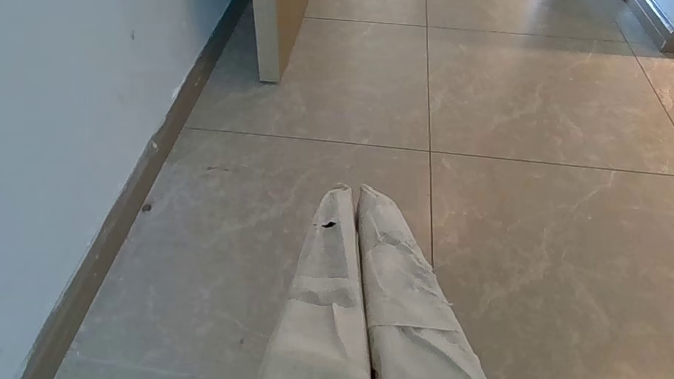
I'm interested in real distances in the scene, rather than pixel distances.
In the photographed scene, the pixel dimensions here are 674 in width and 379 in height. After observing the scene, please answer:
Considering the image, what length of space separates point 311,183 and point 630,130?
33.33 inches

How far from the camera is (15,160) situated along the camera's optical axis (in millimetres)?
644

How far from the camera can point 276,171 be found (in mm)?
1120

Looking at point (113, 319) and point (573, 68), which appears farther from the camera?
point (573, 68)

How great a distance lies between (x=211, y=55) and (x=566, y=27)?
1163 millimetres

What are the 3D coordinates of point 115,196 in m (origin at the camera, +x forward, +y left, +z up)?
(0.924, 0.438, -0.013)

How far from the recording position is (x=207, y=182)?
1080 mm

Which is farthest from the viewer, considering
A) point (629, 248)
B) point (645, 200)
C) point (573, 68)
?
point (573, 68)

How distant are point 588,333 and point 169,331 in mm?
738

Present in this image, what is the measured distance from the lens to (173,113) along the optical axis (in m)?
1.166

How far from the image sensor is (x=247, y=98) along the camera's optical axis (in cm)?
132.3

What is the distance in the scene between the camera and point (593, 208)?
1080mm

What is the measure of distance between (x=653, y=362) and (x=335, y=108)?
0.885 m

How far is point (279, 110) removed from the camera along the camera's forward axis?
1.291 meters

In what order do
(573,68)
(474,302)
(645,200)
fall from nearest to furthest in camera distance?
(474,302) < (645,200) < (573,68)

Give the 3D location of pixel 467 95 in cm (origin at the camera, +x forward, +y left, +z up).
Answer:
(137.6, -35.6, 25.8)

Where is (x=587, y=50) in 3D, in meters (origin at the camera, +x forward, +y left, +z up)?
(1.582, -0.778, 0.432)

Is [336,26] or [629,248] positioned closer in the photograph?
[629,248]

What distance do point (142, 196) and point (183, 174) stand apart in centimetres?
11.4

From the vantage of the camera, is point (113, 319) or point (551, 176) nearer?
point (113, 319)

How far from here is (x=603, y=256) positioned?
985mm

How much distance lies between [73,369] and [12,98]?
0.438m

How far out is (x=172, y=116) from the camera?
1.165 metres
